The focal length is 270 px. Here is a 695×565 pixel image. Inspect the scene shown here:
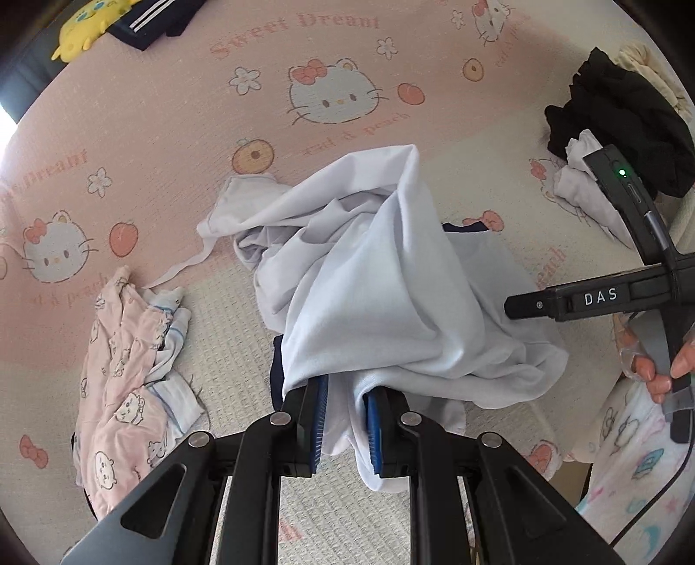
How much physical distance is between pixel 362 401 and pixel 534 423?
0.565ft

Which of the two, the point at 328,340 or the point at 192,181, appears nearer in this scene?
the point at 328,340

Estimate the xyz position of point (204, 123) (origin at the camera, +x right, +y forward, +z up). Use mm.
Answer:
(-221, 316, 271)

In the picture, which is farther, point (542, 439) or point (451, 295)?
point (542, 439)

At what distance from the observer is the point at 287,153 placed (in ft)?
1.186

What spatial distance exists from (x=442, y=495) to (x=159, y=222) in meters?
0.476

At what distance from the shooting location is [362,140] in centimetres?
37.5

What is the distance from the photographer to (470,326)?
105mm

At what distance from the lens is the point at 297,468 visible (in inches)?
2.63

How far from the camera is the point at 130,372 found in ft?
0.673

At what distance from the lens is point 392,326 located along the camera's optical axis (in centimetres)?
10.2

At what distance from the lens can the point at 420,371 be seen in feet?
0.340

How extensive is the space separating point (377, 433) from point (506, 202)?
0.316 m

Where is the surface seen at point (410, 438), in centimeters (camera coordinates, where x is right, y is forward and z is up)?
(2.0, 7.3, -4.4)

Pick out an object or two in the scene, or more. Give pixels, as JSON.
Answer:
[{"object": "white garment", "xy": [382, 278]}]

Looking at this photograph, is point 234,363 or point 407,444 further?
point 234,363

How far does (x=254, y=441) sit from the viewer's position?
6.7 centimetres

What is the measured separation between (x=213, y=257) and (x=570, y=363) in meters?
0.406
